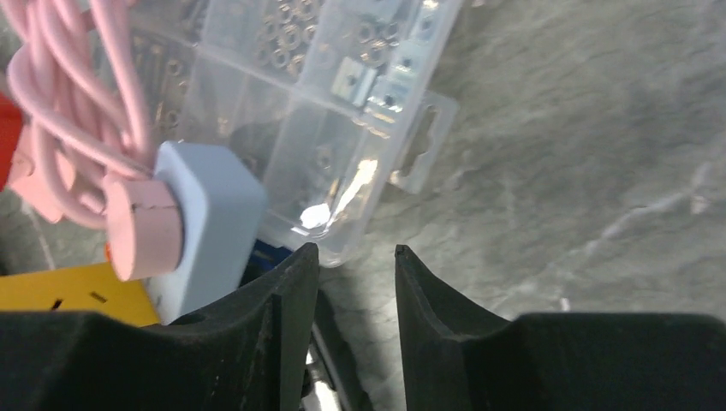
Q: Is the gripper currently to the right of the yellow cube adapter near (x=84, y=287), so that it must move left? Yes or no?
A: yes
